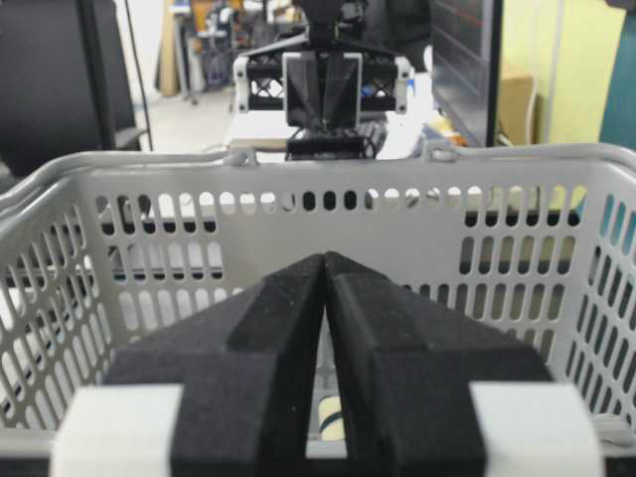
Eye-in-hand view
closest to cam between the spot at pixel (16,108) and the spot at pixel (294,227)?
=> the spot at pixel (294,227)
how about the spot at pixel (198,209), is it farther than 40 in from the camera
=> no
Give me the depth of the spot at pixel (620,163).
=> 16.8 in
